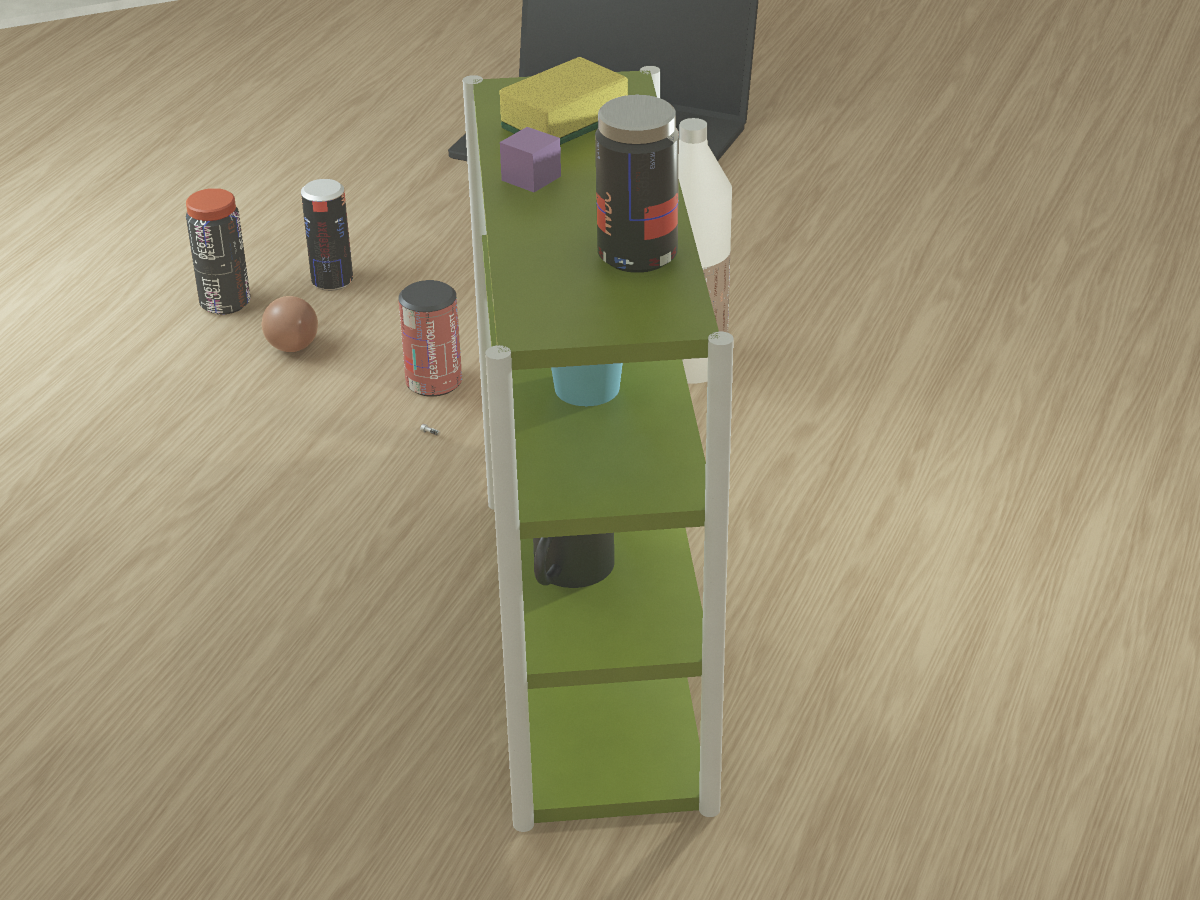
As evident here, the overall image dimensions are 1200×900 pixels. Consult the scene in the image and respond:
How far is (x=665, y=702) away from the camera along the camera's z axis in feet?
6.074

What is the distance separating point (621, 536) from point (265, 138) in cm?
126.9

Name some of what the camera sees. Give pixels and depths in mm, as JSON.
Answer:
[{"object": "ball", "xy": [289, 324], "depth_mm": 2336}]

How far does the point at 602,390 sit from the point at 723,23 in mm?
1250

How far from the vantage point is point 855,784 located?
178.4cm

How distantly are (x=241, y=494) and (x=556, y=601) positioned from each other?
558 mm

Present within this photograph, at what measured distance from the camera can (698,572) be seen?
2031 mm

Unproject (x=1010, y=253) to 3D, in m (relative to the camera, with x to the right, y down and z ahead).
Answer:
(0.526, -0.252, 2.544)

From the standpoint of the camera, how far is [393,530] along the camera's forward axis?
2.096m

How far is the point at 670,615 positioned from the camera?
1707 millimetres

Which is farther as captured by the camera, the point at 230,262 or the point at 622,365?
the point at 230,262

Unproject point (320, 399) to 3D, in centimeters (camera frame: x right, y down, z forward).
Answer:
(-32.3, -5.8, 229.8)

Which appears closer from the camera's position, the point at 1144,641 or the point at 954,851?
the point at 954,851

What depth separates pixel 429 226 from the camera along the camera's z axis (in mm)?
2625

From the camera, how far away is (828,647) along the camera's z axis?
6.348ft

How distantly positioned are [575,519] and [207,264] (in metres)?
1.001

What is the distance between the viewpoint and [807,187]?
269.6 cm

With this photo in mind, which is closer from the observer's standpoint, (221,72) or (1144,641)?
(1144,641)
